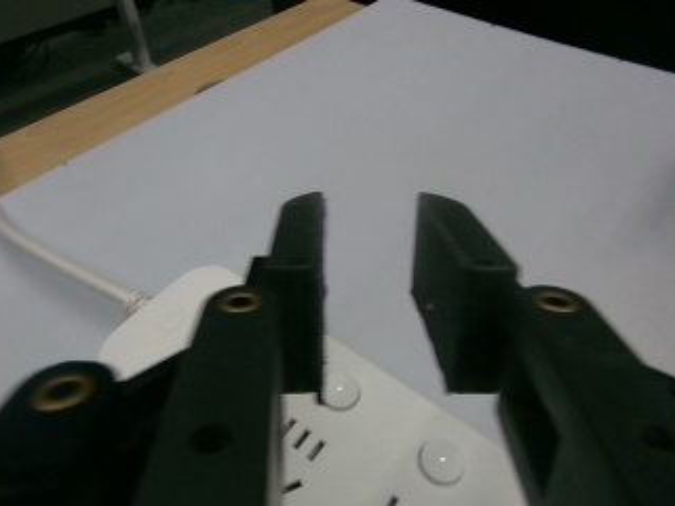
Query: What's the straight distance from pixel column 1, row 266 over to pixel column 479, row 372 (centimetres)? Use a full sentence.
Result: The distance of pixel column 1, row 266 from pixel column 479, row 372 is about 26.4 centimetres.
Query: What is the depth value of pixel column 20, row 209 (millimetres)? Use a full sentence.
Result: From where the picture was taken, pixel column 20, row 209 is about 275 millimetres away.
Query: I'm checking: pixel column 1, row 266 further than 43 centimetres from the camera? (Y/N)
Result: N
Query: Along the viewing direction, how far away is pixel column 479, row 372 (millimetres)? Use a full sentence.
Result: Seen from the camera, pixel column 479, row 372 lies at a depth of 83 millimetres.
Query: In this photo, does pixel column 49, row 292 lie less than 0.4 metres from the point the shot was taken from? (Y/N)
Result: Y
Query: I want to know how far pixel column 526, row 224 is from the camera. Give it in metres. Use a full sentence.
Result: Pixel column 526, row 224 sits 0.276 metres from the camera.
